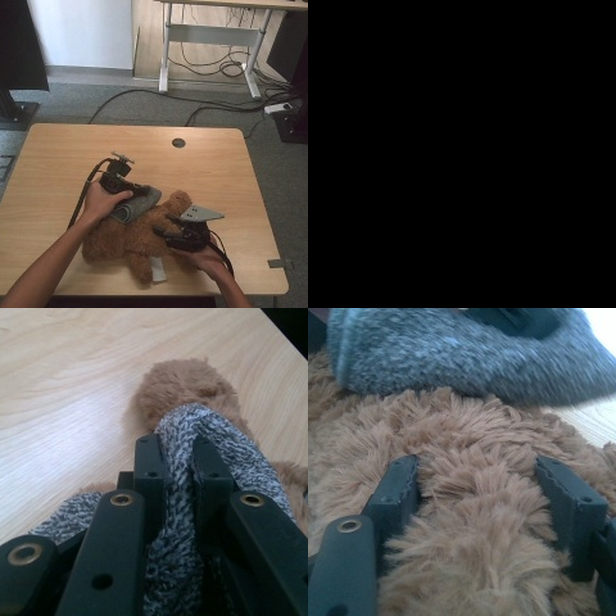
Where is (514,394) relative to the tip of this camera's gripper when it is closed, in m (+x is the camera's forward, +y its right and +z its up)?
(0.020, 0.021, 0.038)

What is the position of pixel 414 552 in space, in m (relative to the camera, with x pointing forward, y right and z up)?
(0.067, -0.011, -0.022)

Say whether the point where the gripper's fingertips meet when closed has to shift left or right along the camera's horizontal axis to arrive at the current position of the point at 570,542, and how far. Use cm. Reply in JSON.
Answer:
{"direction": "right", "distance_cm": 2.4}

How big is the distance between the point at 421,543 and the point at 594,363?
0.123 meters

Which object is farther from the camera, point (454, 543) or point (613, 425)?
point (613, 425)

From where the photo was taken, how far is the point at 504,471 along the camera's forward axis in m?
0.089

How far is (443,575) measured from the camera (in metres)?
0.064

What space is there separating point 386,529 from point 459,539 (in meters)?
0.019

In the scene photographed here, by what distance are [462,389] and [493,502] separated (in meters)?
0.071

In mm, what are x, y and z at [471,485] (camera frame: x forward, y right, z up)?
(85, 3, -7)

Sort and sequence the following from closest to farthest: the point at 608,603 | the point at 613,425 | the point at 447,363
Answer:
the point at 608,603 < the point at 447,363 < the point at 613,425

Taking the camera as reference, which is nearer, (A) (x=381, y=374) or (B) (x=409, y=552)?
(B) (x=409, y=552)

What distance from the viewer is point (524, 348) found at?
0.137 meters

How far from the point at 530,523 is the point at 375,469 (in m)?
0.055

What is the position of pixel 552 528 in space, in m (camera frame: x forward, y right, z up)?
(0.081, 0.026, -0.019)

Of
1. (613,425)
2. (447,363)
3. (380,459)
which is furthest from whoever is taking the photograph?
(613,425)

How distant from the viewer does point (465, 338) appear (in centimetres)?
14.0

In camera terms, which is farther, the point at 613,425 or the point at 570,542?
the point at 613,425

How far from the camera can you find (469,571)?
0.212 ft

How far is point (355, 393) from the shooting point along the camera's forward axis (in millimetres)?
144

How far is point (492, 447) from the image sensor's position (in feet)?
0.313

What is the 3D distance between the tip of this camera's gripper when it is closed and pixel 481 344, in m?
0.070

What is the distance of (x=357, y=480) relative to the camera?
0.097 metres

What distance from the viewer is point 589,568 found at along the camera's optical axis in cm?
7.5

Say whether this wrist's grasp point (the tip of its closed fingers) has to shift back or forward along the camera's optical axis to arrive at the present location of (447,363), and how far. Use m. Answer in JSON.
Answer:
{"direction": "forward", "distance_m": 0.025}

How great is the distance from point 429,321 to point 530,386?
61 millimetres

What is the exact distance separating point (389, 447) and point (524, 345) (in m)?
0.085
